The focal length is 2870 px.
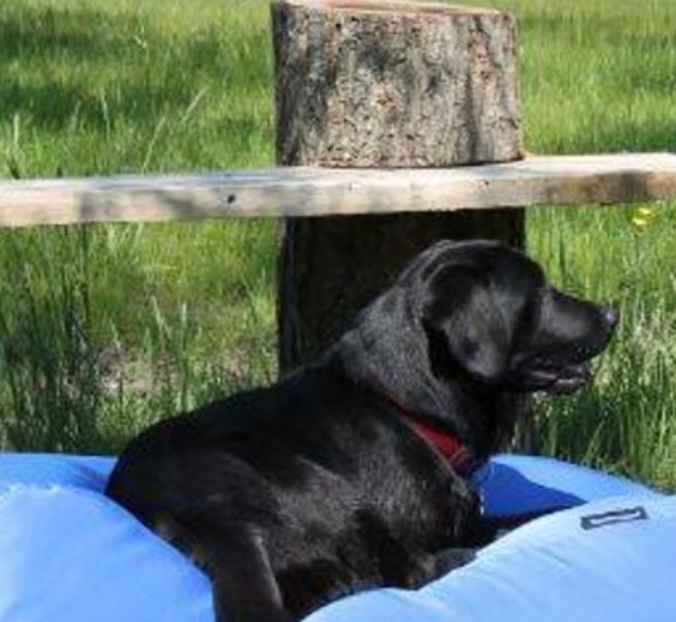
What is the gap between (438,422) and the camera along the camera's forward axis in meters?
5.35

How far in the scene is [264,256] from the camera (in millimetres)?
8889

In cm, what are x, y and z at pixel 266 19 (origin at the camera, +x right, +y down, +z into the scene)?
(-37, -150, 1481)

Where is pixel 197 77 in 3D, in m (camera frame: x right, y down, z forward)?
(-0.59, -0.99, 12.14)

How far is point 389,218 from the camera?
6.24 metres

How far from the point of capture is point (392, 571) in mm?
5322

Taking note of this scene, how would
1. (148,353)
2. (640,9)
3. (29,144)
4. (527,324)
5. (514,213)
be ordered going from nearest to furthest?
(527,324) → (514,213) → (148,353) → (29,144) → (640,9)

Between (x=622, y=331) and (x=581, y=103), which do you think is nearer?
(x=622, y=331)

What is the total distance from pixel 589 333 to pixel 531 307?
119 millimetres

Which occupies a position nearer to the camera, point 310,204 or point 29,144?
point 310,204

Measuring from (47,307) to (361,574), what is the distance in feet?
8.08

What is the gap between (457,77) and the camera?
6.15 m

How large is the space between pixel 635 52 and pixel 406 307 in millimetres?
8259

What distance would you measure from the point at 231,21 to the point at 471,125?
875 cm

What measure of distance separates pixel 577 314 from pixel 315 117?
40.8 inches

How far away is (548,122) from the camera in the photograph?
11.1m

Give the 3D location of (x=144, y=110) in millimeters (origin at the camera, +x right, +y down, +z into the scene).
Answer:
(-758, -784, 11240)

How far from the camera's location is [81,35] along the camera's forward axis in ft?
46.5

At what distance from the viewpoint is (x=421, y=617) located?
4.87 metres

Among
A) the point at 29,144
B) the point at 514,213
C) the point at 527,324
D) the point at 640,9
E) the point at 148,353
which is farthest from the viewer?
the point at 640,9

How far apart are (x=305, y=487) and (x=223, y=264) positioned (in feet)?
11.8

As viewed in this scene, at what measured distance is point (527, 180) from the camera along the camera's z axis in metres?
5.81
